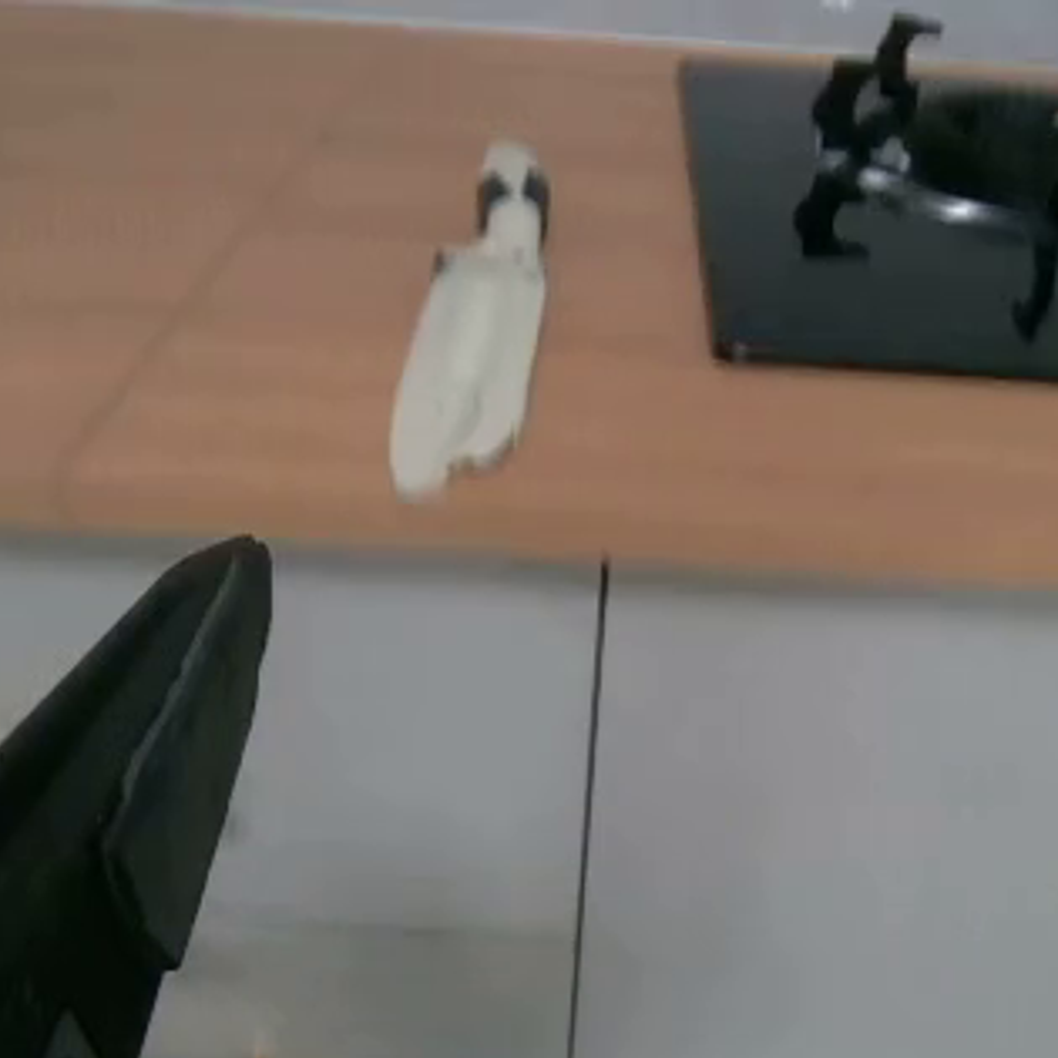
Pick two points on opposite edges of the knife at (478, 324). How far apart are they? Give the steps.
True span ≈ 3.8 cm
Edges: (425, 309), (538, 341)
Span in the image = sqrt((538 - 425)^2 + (341 - 309)^2) = 117 px
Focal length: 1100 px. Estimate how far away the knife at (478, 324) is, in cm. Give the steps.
Depth = focal length * true span / span in the image = 1100 * 3.8 / 117 = 35.7 cm
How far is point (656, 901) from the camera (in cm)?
41.6
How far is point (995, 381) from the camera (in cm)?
36.7
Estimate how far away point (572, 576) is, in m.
0.303
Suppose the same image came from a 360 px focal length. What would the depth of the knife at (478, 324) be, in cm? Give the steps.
Depth = focal length * true span / span in the image = 360 * 3.8 / 117 = 11.7 cm
